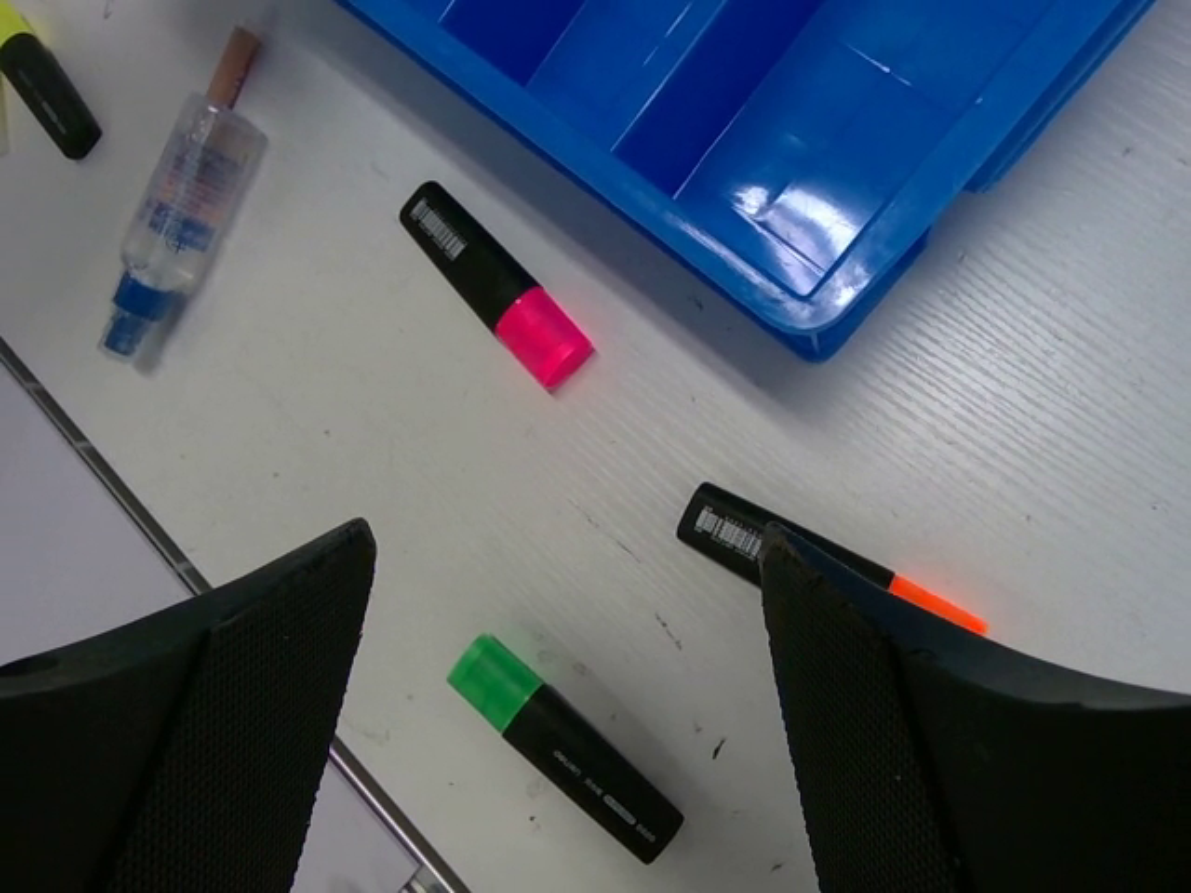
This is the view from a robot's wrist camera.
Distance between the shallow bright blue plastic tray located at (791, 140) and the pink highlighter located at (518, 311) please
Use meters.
Estimated: 0.119 meters.
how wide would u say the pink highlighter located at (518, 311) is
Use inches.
I'd estimate 1.0 inches.
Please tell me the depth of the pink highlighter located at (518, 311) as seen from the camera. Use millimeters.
It's 285 millimeters away.
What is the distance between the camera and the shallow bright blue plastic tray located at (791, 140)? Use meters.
It's about 0.264 meters away.
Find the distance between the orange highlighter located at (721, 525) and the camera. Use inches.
10.3 inches, roughly.
